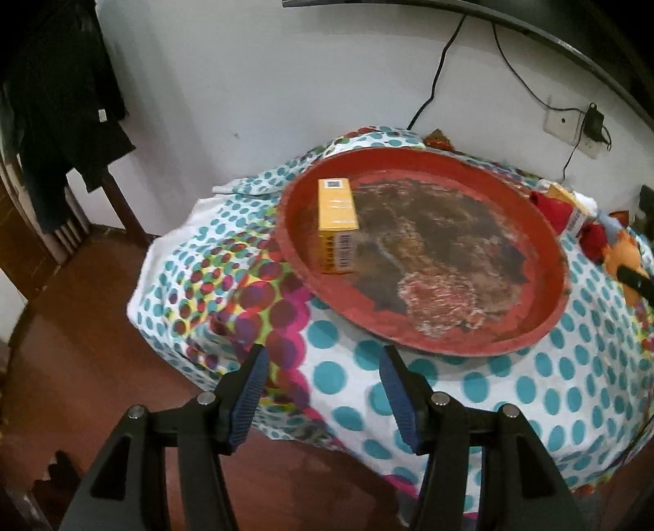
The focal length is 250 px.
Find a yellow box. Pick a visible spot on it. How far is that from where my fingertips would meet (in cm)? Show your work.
Where the fingertips would meet: at (322, 347), depth: about 13.1 cm
Yellow box: at (337, 213), depth: about 20.1 cm
Ahead = object depth - fingertip depth = 20.1 - 13.1 = 7.0 cm
Right of the fingertips: about 1.2 cm
Down from the fingertips: about -9.2 cm
Distance = sqrt(ahead^2 + right^2 + down^2) = sqrt(7.0^2 + 1.2^2 + (-9.2)^2) = 11.6 cm
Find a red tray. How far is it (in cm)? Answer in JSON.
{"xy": [462, 270], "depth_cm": 21.9}
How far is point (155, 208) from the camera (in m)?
0.96
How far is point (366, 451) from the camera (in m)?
0.15
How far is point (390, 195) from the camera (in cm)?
30.6
